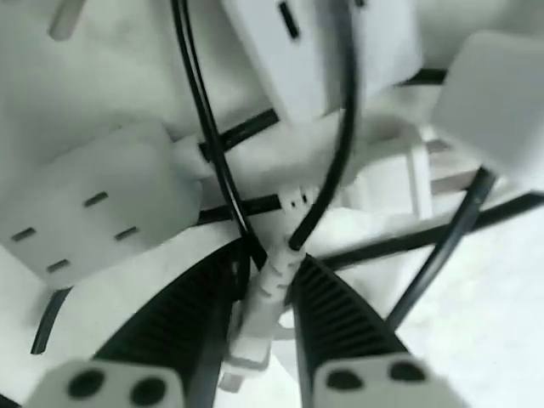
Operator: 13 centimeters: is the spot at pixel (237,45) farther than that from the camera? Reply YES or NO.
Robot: NO.
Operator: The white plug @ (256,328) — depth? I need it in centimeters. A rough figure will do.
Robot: 11
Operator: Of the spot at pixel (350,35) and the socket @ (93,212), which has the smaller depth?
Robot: spot at pixel (350,35)
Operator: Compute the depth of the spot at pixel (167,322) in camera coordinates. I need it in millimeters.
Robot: 91
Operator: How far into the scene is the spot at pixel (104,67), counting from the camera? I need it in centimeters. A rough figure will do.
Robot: 10
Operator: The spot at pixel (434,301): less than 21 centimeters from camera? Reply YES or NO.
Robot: YES.
